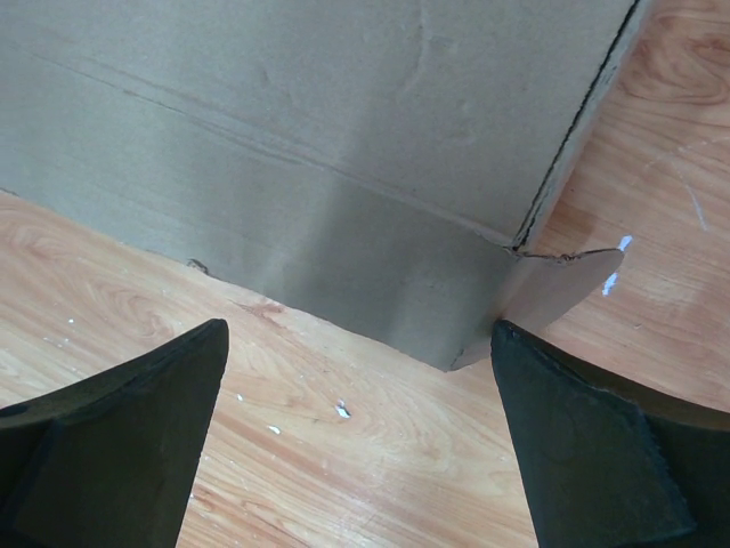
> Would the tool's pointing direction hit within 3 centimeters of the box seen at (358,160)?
No.
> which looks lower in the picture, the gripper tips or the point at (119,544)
The point at (119,544).
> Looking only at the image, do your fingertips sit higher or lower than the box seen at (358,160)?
Lower.
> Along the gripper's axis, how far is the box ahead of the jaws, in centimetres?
3.0 centimeters.
